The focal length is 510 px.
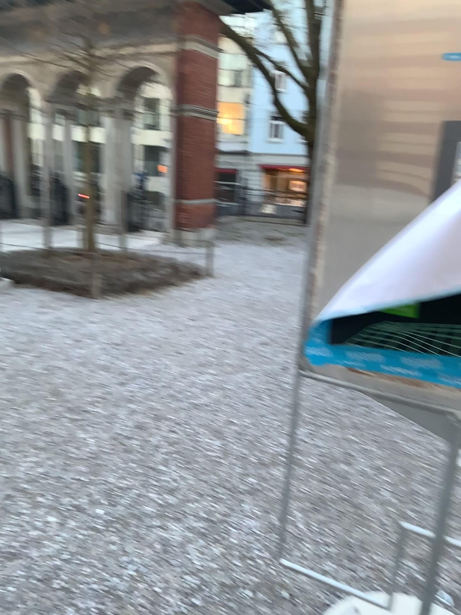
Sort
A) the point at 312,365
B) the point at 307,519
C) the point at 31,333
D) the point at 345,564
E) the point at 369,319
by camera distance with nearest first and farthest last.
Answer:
1. the point at 369,319
2. the point at 312,365
3. the point at 345,564
4. the point at 307,519
5. the point at 31,333

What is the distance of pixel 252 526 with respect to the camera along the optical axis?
2293 mm

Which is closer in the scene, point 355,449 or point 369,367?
point 369,367

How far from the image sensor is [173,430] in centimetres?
314

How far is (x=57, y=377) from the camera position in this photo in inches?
152

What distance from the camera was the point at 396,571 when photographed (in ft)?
6.64

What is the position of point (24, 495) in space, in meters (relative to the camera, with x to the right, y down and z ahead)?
(-0.98, 0.93, 2.45)

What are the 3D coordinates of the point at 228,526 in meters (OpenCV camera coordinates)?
(-0.01, 1.01, 2.29)

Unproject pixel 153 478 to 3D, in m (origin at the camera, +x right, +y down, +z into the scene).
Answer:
(-0.39, 0.91, 2.62)

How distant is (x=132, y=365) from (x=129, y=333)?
2.76 feet

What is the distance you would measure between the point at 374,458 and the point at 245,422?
829 mm

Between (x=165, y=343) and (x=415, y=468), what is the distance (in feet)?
8.45

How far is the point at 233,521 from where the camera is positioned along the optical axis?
2.32 m

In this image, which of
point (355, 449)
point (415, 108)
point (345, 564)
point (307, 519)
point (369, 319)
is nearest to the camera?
point (415, 108)

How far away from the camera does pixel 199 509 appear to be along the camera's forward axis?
239 centimetres

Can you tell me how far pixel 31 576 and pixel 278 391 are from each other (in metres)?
2.21

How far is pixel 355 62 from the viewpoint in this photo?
4.33ft

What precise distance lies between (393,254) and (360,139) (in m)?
0.34

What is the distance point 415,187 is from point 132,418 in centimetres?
247

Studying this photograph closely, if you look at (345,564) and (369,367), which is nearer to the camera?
(369,367)

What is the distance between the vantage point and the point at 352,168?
54.3 inches

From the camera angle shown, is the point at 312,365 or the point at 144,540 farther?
the point at 144,540

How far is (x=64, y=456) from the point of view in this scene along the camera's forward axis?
9.15ft
